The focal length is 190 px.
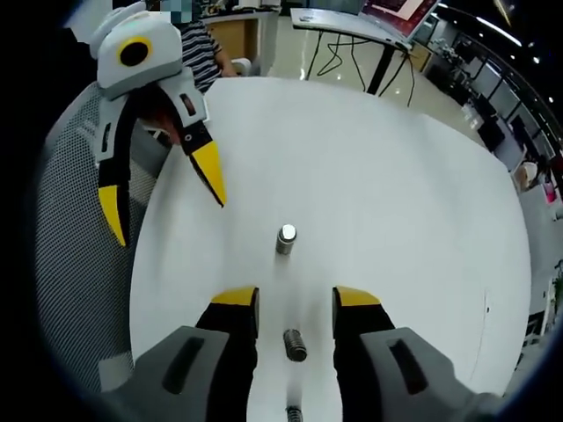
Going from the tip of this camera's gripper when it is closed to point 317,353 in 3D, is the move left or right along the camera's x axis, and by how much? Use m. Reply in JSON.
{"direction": "right", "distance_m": 0.025}

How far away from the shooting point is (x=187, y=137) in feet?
0.40

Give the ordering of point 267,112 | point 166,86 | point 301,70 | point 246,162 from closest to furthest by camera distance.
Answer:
point 166,86, point 246,162, point 267,112, point 301,70

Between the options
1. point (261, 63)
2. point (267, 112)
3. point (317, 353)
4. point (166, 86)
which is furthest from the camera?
point (261, 63)

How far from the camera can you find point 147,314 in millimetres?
141

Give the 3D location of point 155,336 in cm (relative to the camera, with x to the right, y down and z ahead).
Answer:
(-14.9, 14.3, 13.1)

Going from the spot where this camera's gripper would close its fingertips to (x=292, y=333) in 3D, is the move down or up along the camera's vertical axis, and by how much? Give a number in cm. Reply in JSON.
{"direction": "down", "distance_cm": 5.3}

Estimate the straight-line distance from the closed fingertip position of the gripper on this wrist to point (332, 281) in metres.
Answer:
0.07

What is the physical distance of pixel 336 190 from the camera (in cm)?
22.7

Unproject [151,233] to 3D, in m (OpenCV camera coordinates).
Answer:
(-0.167, 0.030, 0.182)

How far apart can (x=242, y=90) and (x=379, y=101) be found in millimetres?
302

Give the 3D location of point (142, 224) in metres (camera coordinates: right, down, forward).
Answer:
(-0.207, 0.022, 0.204)

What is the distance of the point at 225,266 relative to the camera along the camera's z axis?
0.582 ft

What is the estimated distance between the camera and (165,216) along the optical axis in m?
0.19

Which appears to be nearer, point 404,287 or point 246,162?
point 404,287

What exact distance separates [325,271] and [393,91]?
2686 millimetres

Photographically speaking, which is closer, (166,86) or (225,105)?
(166,86)

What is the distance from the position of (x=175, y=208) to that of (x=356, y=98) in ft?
1.28

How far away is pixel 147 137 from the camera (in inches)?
7.75

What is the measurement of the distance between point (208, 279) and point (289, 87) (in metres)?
0.36

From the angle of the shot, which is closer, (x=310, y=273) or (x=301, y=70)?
(x=310, y=273)

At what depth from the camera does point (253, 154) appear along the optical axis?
0.24 metres

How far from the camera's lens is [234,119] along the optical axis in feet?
0.88

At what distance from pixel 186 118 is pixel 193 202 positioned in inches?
4.35

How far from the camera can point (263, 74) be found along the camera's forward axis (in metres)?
1.72

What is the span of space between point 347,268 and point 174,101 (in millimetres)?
232

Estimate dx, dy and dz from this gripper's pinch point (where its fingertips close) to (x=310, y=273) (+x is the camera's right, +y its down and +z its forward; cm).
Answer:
(1.9, 0.4, 5.7)
